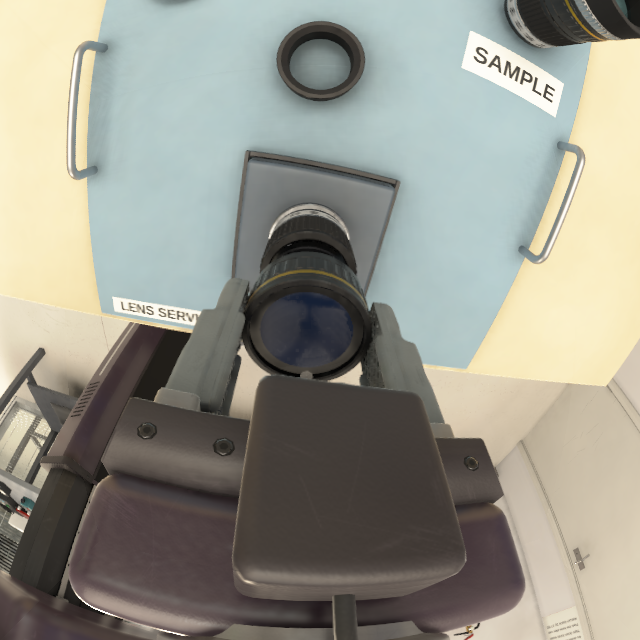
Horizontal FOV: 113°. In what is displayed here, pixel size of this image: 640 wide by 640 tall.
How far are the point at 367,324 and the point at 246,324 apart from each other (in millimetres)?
52

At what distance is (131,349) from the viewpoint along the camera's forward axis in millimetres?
629

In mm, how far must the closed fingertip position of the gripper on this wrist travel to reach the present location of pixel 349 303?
29

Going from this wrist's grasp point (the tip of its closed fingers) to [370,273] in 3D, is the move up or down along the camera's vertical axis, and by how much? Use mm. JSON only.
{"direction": "up", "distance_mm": 35}

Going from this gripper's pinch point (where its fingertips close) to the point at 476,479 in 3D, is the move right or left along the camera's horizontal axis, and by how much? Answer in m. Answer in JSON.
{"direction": "right", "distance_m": 0.045}

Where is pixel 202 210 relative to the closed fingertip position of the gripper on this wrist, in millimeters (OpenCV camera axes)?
(-90, -88, 87)

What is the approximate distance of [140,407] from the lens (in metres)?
0.066

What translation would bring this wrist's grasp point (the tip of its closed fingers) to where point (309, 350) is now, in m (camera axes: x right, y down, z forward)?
(0.001, 0.017, -0.007)

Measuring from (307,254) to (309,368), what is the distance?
55mm

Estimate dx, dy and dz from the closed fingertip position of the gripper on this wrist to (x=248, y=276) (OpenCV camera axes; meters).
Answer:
(-0.052, -0.033, 0.101)

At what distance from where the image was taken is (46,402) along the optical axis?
1.339 metres

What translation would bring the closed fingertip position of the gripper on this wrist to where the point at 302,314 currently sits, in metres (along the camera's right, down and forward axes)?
(-0.001, 0.000, -0.019)

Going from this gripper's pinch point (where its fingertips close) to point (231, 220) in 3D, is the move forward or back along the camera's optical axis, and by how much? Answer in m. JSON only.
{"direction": "forward", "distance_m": 0.093}

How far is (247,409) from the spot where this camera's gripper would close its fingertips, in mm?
1585

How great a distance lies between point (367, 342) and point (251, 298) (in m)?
0.055

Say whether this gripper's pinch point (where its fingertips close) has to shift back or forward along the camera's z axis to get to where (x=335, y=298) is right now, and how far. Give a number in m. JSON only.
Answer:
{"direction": "back", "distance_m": 0.022}

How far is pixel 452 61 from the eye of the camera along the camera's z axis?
17.7 centimetres

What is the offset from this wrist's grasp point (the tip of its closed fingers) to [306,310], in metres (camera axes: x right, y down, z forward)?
(0.001, -0.002, -0.020)

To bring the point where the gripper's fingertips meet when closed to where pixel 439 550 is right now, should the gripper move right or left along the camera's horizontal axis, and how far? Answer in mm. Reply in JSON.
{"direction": "right", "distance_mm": 22}

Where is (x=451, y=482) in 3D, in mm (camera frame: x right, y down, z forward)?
(31, 39, 66)
